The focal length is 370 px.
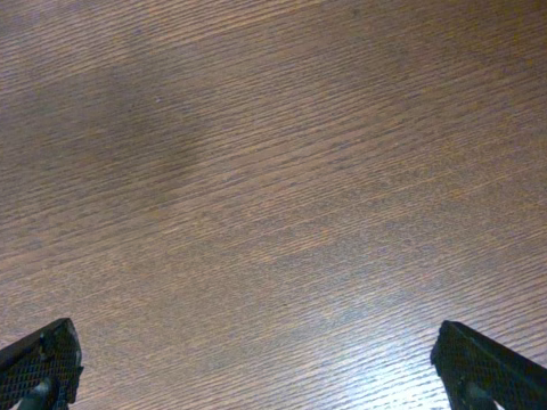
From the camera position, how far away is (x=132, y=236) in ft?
0.687

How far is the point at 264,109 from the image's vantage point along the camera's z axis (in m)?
0.224

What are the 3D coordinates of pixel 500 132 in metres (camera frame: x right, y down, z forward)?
(0.144, -0.046, 0.240)

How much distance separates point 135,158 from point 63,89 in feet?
0.197

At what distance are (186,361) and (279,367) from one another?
0.175 ft

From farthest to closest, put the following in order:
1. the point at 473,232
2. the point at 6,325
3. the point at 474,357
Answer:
the point at 473,232
the point at 6,325
the point at 474,357

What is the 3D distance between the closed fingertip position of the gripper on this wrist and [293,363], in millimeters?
132

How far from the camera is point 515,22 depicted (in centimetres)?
24.8

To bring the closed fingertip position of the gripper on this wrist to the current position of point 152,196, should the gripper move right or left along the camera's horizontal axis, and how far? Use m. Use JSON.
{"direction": "left", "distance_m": 0.066}

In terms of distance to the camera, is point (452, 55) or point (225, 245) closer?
point (225, 245)

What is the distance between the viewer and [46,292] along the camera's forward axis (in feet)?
0.660

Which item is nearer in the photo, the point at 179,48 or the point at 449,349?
the point at 449,349

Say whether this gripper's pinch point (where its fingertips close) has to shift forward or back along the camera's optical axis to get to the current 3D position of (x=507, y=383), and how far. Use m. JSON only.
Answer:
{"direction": "back", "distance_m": 0.024}

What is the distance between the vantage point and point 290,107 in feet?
0.742

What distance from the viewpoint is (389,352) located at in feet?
0.721

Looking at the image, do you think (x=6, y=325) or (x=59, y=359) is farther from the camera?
(x=6, y=325)

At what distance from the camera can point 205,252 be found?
0.213 m

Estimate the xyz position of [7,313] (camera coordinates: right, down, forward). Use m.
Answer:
(-0.149, 0.061, 0.198)

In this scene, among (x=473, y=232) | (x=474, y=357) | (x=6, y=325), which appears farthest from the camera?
(x=473, y=232)

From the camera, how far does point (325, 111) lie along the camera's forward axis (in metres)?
0.228

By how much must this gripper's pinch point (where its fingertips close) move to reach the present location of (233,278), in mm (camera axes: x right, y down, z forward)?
(-19, 8, 119)

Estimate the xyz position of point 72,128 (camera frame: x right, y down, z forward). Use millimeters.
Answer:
(-118, -45, 211)

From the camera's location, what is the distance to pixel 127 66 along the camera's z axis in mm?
217

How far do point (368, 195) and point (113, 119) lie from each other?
0.159 metres

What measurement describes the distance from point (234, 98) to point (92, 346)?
165 millimetres

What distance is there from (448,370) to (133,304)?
0.168 m

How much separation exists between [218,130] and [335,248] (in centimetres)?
9.9
